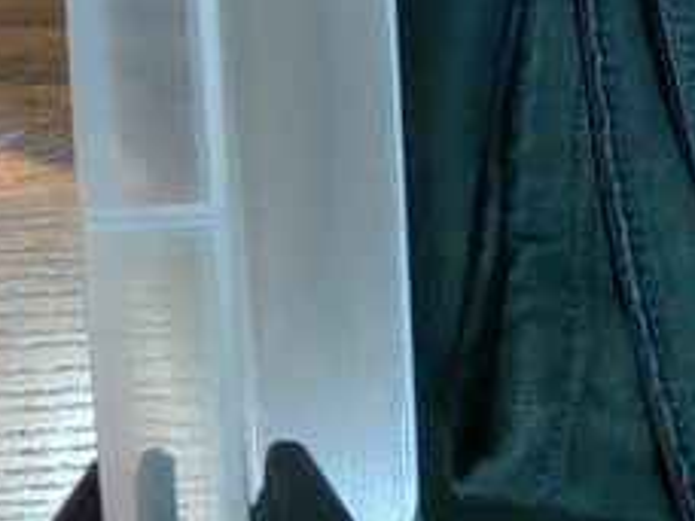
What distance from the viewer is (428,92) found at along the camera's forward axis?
0.188 metres

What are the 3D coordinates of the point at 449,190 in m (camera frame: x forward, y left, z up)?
(0.191, -0.018, 0.013)

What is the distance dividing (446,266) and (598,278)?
0.029 m

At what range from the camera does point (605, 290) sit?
198mm

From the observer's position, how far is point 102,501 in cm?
8.0

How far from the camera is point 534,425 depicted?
0.654 feet

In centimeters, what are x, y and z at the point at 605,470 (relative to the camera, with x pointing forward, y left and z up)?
(20.4, -4.7, -3.9)

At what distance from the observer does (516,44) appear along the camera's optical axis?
18.8 cm

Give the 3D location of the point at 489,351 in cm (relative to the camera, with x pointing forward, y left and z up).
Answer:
(19.6, -2.5, -1.7)

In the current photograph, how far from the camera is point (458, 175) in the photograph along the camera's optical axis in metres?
0.190

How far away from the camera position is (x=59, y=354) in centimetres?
19.5

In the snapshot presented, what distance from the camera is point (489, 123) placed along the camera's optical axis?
0.190m

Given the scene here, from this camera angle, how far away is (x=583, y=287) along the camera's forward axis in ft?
0.649
